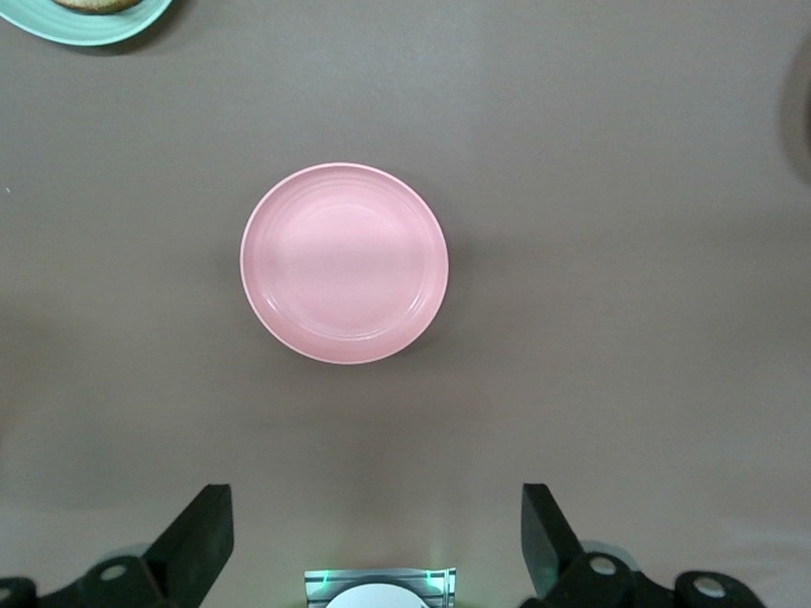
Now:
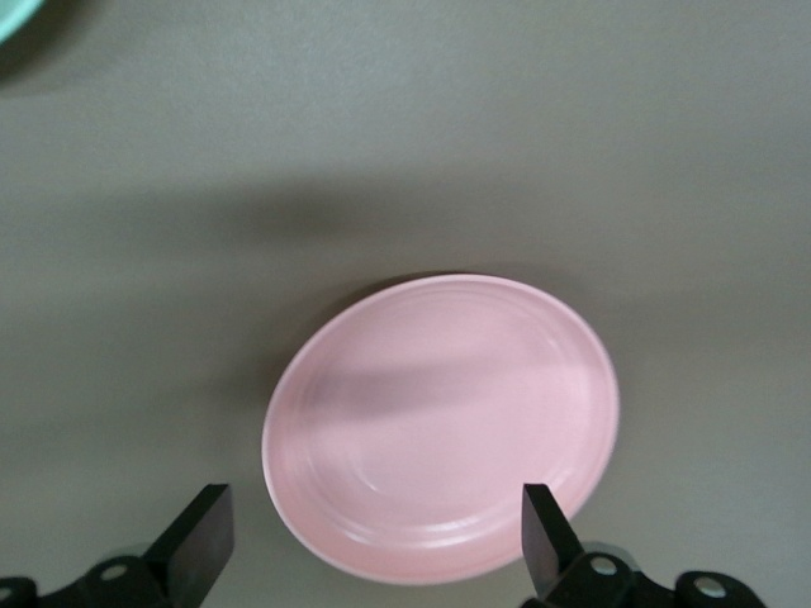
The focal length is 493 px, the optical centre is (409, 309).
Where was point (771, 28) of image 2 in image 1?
[540, 43]
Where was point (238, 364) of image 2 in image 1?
[235, 209]
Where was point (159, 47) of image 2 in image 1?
[209, 35]
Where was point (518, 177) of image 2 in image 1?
[393, 116]
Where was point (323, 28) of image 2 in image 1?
[289, 30]
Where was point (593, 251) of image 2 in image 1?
[440, 165]
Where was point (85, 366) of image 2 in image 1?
[156, 199]
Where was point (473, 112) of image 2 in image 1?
[367, 78]
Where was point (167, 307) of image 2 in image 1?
[201, 171]
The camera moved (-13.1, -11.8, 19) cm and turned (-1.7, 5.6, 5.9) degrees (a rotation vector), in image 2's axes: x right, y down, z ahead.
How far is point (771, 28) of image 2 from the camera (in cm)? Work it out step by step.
In image 1: (540, 43)
Lens distortion: small
With the camera's turn undone = (540, 43) rotated by (1.7, -5.6, -5.9) degrees = (463, 19)
Parallax in x = 463 − 771 = -308 px
Pixels from centre = 463 − 409 = 54 px
Depth = (focal length × move right − pixels from centre × move ahead) ÷ parallax = (493 × (-13.1) − 54 × 19) ÷ (-308) = (-6458.3 − 1026) ÷ (-308) = -7484.3 ÷ (-308) = 24.3 cm
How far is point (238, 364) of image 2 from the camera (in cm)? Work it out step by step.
In image 1: (235, 209)
Lens distortion: small
With the camera's turn undone = (235, 209) rotated by (1.7, -5.6, -5.9) degrees = (167, 211)
Parallax in y = 211 − 364 = -153 px
Pixels from centre = 211 − 309 = -98 px
Depth = (focal length × move down − pixels from centre × move ahead) ÷ parallax = (493 × (-11.8) − (-98) × 19) ÷ (-153) = (-5817.4 − (-1862)) ÷ (-153) = -3955.4 ÷ (-153) = 25.9 cm
